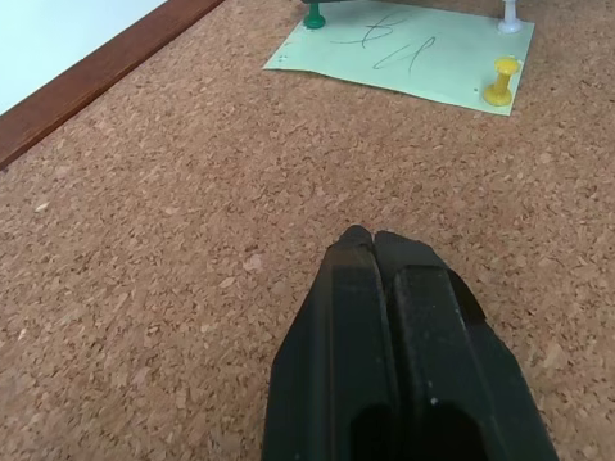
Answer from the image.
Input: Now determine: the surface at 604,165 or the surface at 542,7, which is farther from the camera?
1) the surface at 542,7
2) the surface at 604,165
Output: 1
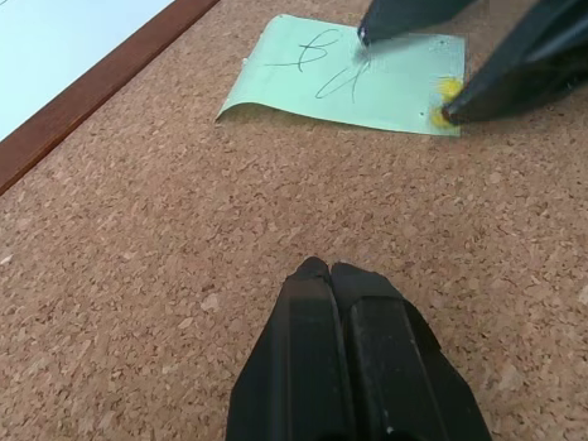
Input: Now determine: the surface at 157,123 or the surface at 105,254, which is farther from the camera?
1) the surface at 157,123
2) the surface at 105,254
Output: 1
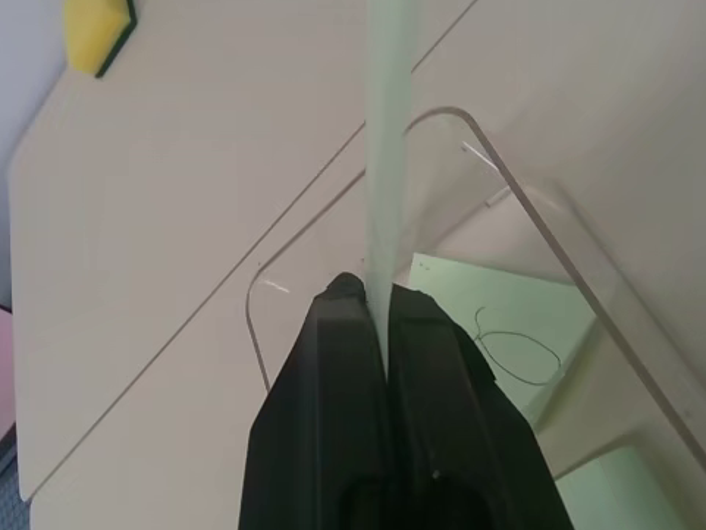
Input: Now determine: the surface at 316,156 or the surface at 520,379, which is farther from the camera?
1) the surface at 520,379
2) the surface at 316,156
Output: 2
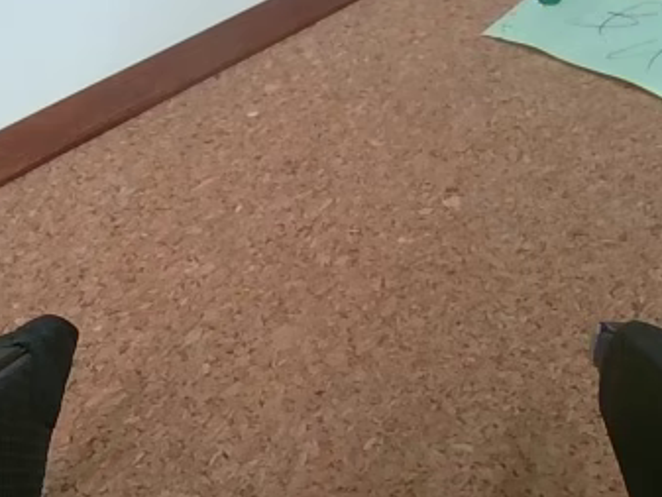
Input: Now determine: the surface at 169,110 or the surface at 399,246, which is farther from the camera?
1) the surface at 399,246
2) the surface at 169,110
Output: 2
